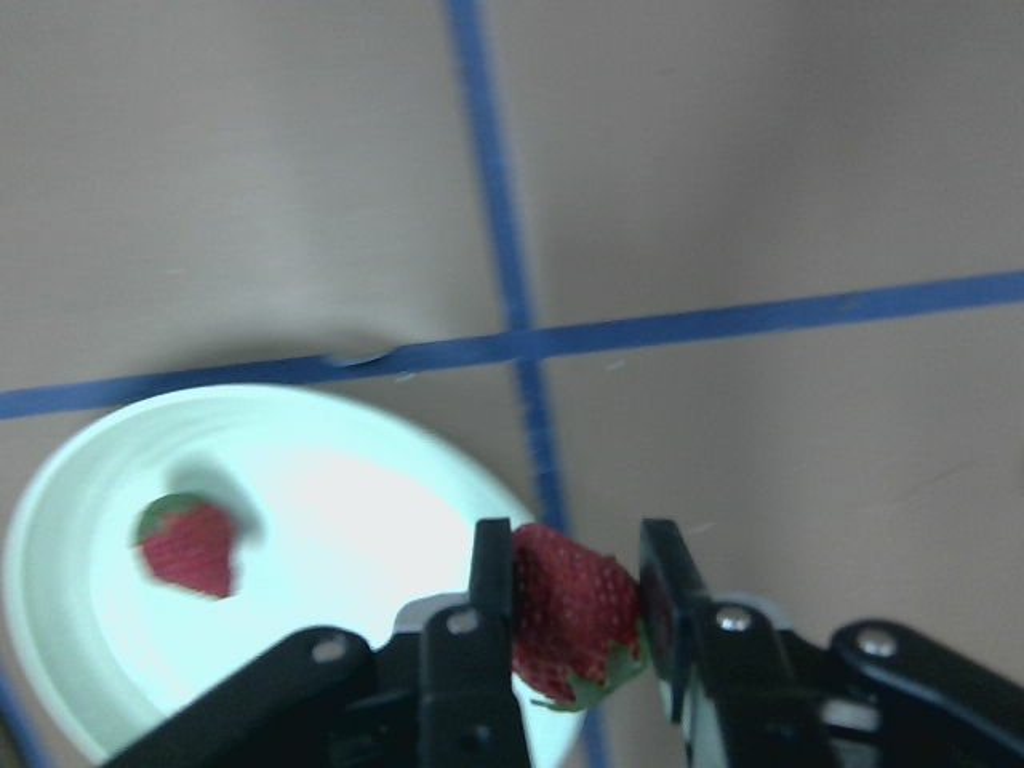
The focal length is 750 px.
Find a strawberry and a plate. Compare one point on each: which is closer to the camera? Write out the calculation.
Strawberry: at (578, 624), depth ≈ 14.0 cm
Plate: at (357, 504), depth ≈ 25.2 cm
Depths: 14.0 < 25.2
Closer: strawberry
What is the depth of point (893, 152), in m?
0.210
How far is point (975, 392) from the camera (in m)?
0.233
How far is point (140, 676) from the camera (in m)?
0.281
